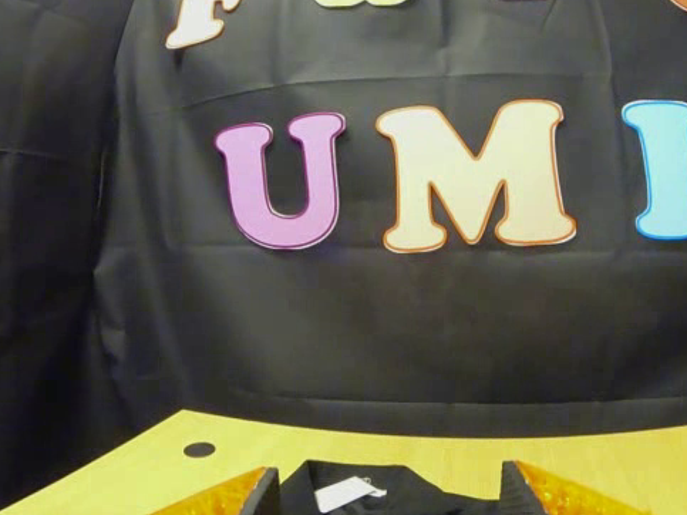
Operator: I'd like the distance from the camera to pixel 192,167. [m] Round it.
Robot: 1.01 metres.
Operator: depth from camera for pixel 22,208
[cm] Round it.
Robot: 84 centimetres.
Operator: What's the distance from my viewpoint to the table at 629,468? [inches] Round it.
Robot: 19 inches.
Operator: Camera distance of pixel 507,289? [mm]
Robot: 818 millimetres.
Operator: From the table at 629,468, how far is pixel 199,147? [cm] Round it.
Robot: 106 centimetres.
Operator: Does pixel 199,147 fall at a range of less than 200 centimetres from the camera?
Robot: Yep.
